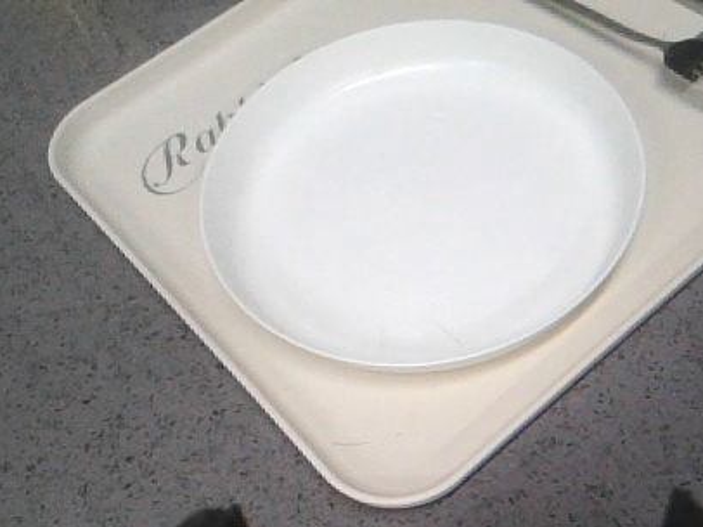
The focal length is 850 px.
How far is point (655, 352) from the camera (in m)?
0.323
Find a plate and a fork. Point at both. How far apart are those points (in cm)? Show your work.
Plate: pixel (421, 195), depth ≈ 36.8 cm
Fork: pixel (698, 59), depth ≈ 37.5 cm
Offset in the image plane ≈ 13.6 cm
Depth offset = 37.5 - 36.8 = 0.7 cm
Straight-line distance = √(offset in the image plane² + depth offset²) = √(13.6² + 0.7²) = 13.6 cm
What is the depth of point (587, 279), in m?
0.334
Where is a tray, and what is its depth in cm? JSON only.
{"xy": [393, 437], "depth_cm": 31.6}
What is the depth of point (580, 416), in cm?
31.3
